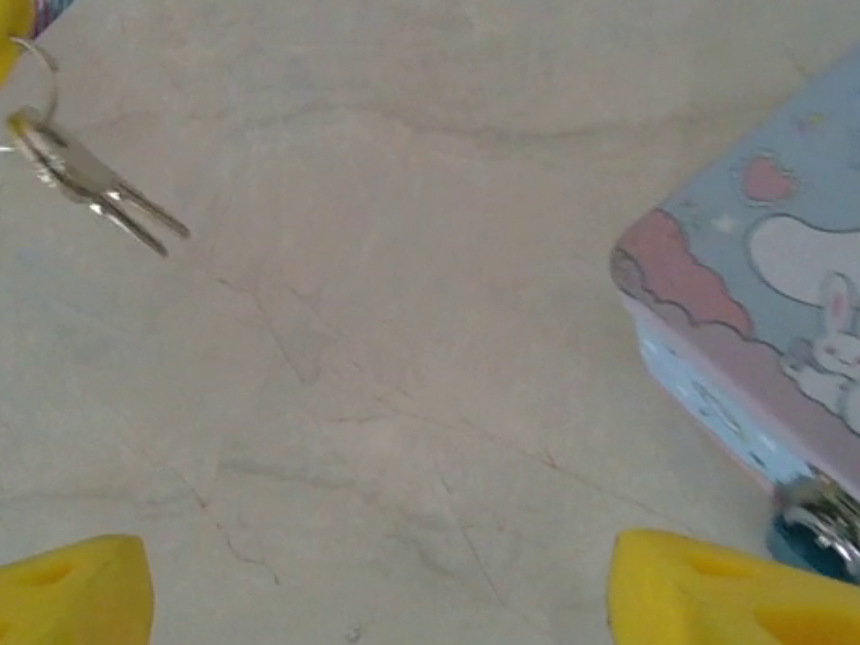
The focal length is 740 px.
Question: Find the tiny teal-blue padlock. Give the pixel, then the depth in inches.
Answer: <804, 535>, 7.8 inches

Question: From where this photo was taken, how far away is the pale blue cartoon-printed rectangular tin at <842, 311>?
Answer: I'd say 7.1 inches.

